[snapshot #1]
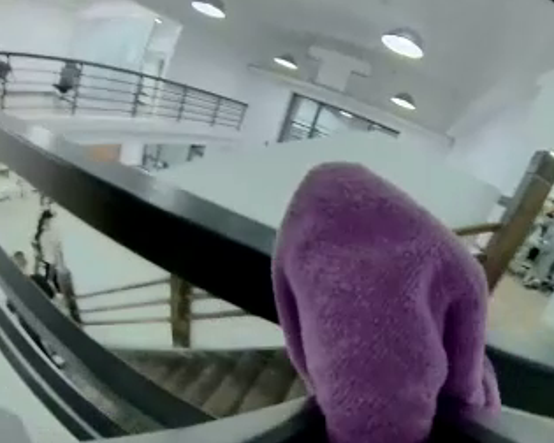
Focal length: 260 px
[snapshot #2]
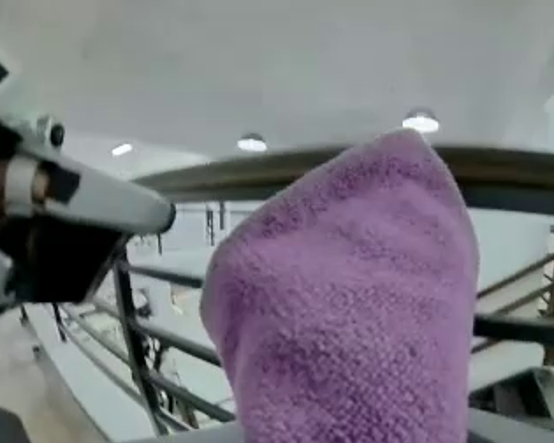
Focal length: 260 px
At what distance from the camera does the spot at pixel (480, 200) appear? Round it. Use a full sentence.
The spot at pixel (480, 200) lies at roughly 1 foot from the camera.
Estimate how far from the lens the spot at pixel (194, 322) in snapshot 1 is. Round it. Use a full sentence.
The estimated depth of the spot at pixel (194, 322) in snapshot 1 from the camera is 8 feet.
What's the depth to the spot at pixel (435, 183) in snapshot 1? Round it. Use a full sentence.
The camera's distance to the spot at pixel (435, 183) in snapshot 1 comes out to 4 feet.
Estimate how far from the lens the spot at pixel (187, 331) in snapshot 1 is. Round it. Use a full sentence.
The camera's distance to the spot at pixel (187, 331) in snapshot 1 comes out to 8 feet.
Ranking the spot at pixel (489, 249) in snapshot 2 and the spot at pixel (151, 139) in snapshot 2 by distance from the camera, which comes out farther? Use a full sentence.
Of the pair the spot at pixel (489, 249) in snapshot 2 and the spot at pixel (151, 139) in snapshot 2, the one farther out is the spot at pixel (151, 139) in snapshot 2.
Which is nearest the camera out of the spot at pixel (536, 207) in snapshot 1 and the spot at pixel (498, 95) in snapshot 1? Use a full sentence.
Comparing how far the spot at pixel (536, 207) in snapshot 1 and the spot at pixel (498, 95) in snapshot 1 are from the camera, the nearer is the spot at pixel (536, 207) in snapshot 1.
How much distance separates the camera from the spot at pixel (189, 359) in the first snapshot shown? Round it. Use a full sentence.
The z-distance from the camera to the spot at pixel (189, 359) in the first snapshot shown is 7 feet.
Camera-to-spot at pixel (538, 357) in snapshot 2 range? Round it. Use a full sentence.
Seen from the camera, the spot at pixel (538, 357) in snapshot 2 lies at a depth of 3 feet.
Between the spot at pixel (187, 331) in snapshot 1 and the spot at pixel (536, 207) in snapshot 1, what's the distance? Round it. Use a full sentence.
The direct distance between the spot at pixel (187, 331) in snapshot 1 and the spot at pixel (536, 207) in snapshot 1 works out to 9 feet.
